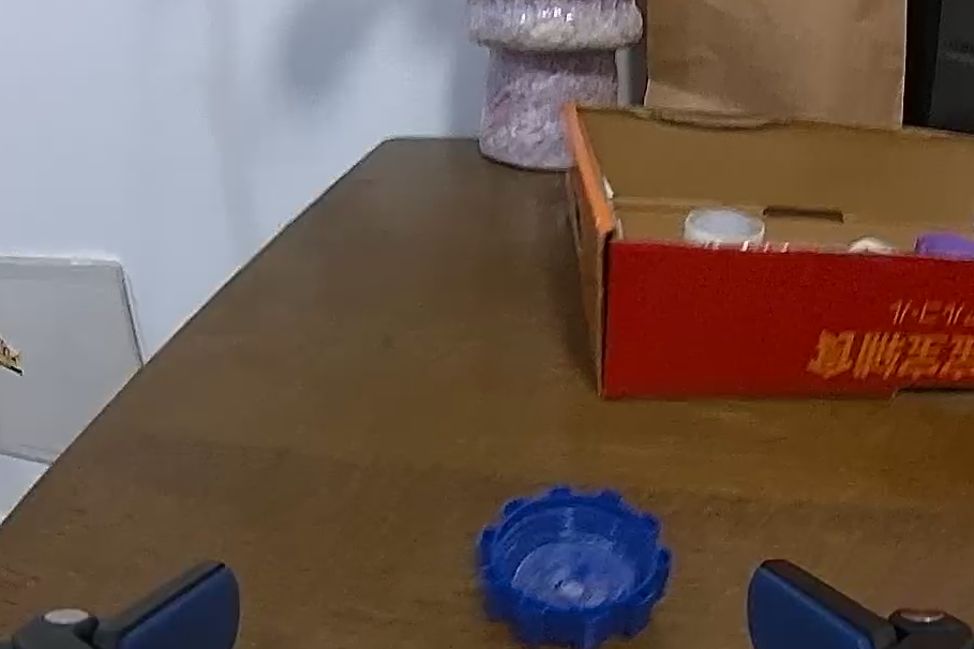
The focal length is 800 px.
Does the width of the blue ridged cap at (573, 567) exceed 0.12 metres? Answer yes or no.
=> no
The blue ridged cap at (573, 567) or the orange-and-brown cardboard box at (806, 316), which one's closer?
=> blue ridged cap
